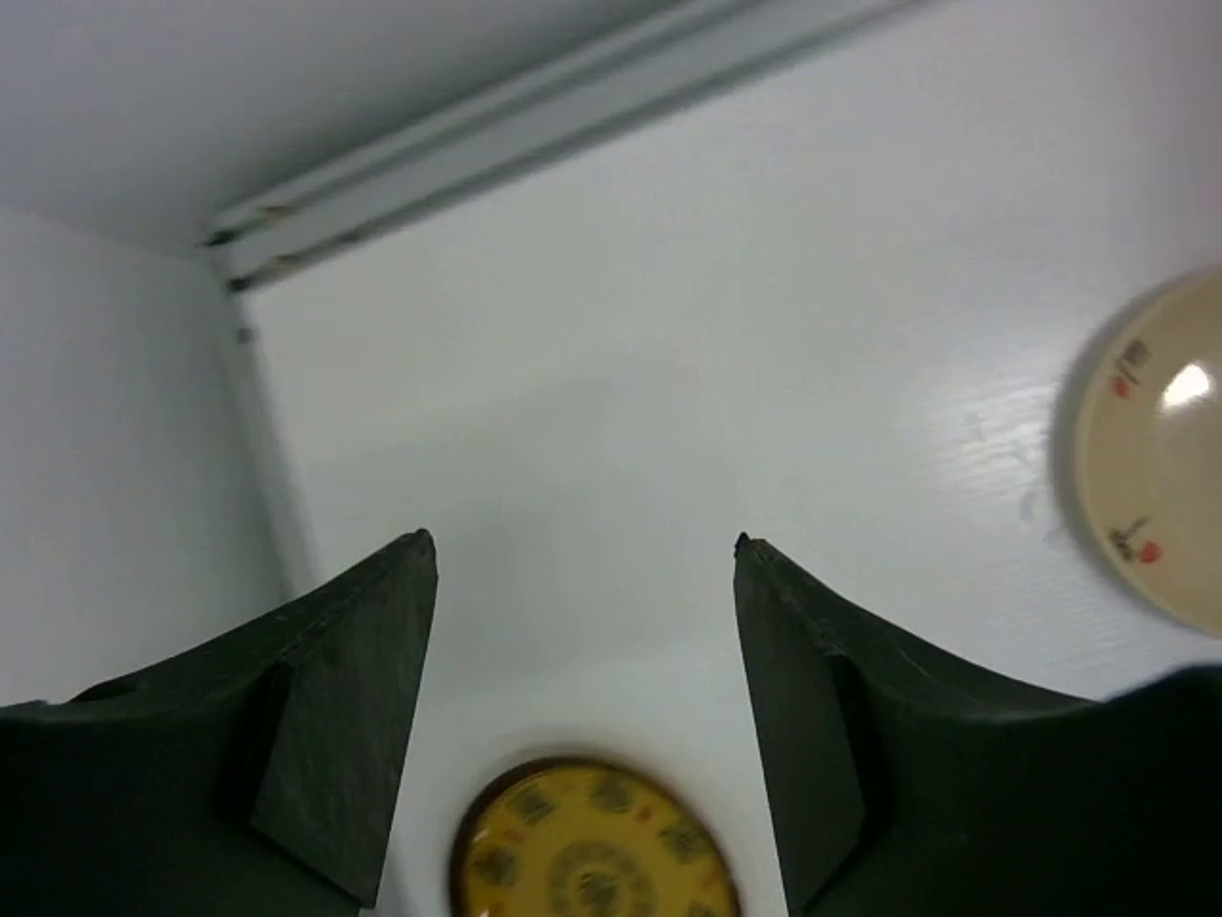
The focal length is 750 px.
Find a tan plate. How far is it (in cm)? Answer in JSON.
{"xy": [1148, 459], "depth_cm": 30.0}
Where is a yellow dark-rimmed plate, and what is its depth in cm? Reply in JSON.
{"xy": [566, 839], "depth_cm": 37.3}
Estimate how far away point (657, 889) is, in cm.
36.2
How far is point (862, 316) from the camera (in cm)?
33.1
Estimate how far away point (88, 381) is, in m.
0.416
